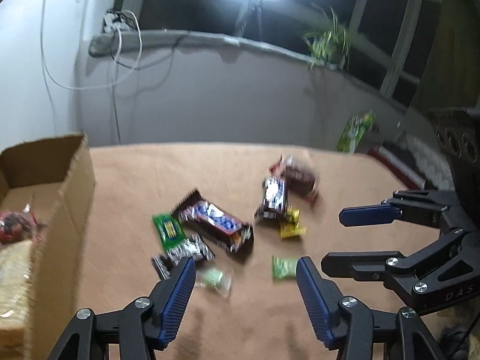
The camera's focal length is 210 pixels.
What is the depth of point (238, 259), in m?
0.191
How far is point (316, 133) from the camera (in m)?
0.880
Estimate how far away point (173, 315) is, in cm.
7.8
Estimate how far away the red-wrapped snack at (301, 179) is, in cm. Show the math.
Real span ≈ 6.9 cm
Edge pixels: (276, 163), (317, 190)
Apparent span = sqrt((317 - 276)^2 + (190 - 163)^2) = 49 px
Depth = focal length * real span / apparent span = 210 * 6.9 / 49 = 29.6 cm
